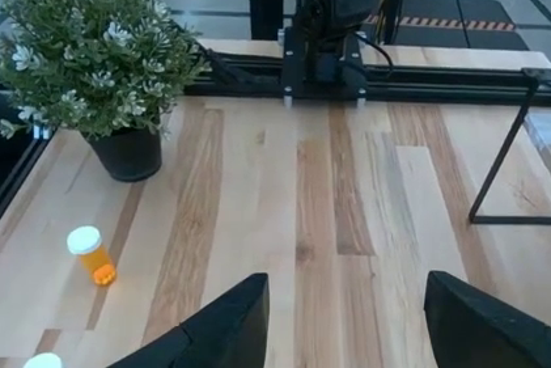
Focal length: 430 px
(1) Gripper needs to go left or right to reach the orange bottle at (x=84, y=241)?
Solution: left
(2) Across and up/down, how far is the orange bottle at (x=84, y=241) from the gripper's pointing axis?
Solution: left by 206mm and down by 91mm
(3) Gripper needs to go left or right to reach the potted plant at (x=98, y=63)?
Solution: left
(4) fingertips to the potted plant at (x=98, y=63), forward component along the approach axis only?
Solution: 298mm
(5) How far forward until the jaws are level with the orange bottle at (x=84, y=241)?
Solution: 241mm
